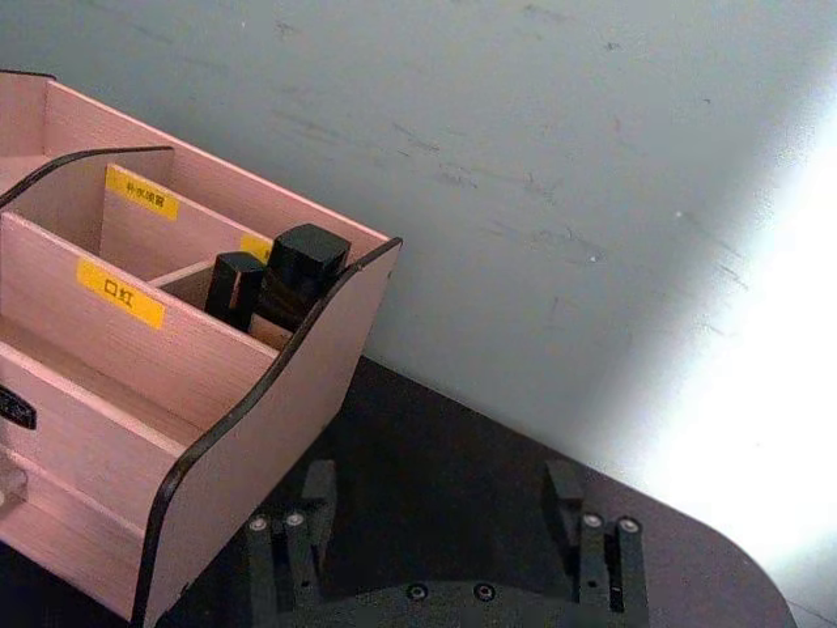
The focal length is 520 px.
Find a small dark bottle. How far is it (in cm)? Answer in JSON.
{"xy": [306, 262], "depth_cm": 22.6}
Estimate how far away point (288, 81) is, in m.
0.397
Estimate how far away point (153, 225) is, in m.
0.294
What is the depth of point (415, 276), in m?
0.431
